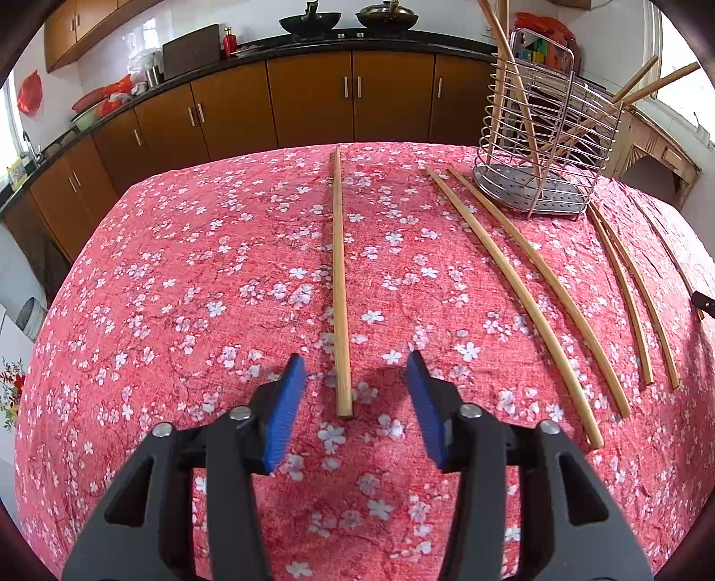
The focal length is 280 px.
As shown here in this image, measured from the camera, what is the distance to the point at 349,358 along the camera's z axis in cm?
12.5

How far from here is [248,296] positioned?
149 millimetres

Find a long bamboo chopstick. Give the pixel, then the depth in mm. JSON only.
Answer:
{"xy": [338, 268], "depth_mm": 156}

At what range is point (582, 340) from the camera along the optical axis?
12.4 cm

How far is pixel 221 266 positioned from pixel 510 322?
0.18 m

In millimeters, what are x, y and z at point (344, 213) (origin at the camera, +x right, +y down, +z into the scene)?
(-9, -56, 195)

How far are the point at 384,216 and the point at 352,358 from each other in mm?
110

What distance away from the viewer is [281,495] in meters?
0.09

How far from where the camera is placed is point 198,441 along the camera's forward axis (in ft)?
0.22

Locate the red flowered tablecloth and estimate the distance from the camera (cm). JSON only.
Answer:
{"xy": [178, 313], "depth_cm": 14.1}

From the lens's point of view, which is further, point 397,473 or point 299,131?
point 299,131

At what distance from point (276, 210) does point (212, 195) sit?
80 mm

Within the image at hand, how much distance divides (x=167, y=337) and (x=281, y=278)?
0.257 feet

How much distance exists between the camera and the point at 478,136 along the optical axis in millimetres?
1161

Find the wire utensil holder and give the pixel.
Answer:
[545, 148]

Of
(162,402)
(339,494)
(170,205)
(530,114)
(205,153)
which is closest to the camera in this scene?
(339,494)

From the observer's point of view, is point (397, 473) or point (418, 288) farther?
point (418, 288)

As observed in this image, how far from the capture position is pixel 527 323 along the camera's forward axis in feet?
0.44

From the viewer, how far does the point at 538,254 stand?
16.9cm

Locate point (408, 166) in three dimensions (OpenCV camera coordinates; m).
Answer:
(0.049, -0.119, 0.243)
